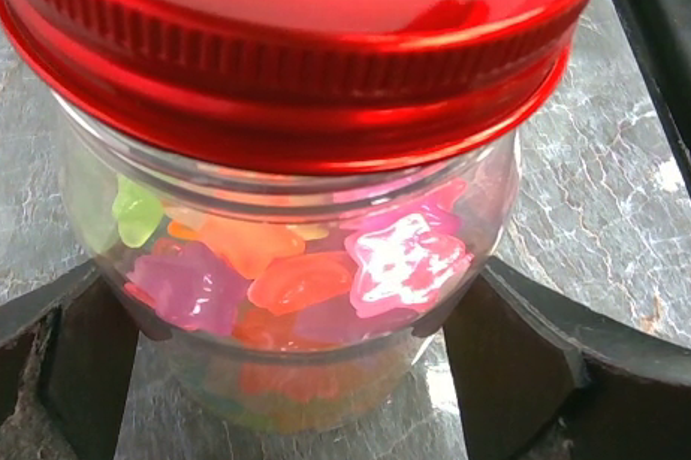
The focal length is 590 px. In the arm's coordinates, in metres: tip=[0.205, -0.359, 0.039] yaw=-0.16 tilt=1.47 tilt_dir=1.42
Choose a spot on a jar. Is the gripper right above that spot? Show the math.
Jar: pixel (293, 23)
Spot straight below the gripper: (294, 246)
Offset right in the picture: about 0.005 m
Offset up in the picture: about -0.035 m, ignoring height (the point only appears above the landing spot because of the viewpoint)
Picture right, in the arm's axes = (cos(yaw), sin(yaw)) = (cos(-0.16), sin(-0.16)) = (0.987, -0.159)
Picture up, in the arm's axes = (-sin(yaw), cos(yaw)) = (0.159, 0.987)
Move = offset right * picture right + offset up * picture up = 0.005 * (0.987, -0.159) + (-0.035) * (0.159, 0.987) = (-0.001, -0.035) m
New position = tip + move = (0.205, -0.359) + (-0.001, -0.035) = (0.204, -0.394) m
Distance to move = sqrt((-0.001)^2 + (-0.035)^2) = 0.035 m
Lined up (within 0.02 m)? 0.035 >= 0.02, so no
